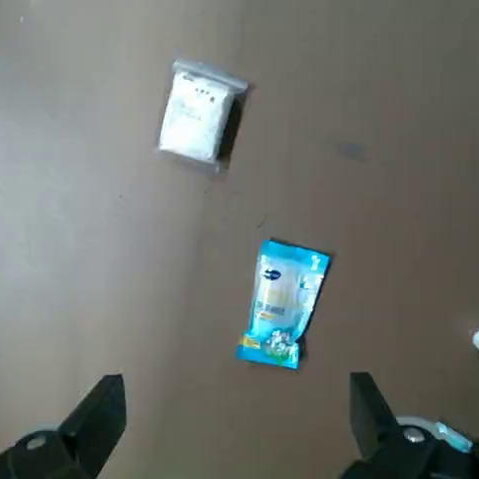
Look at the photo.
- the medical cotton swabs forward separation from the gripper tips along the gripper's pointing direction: 37.3 cm
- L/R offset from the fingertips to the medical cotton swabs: 3.6 cm to the right
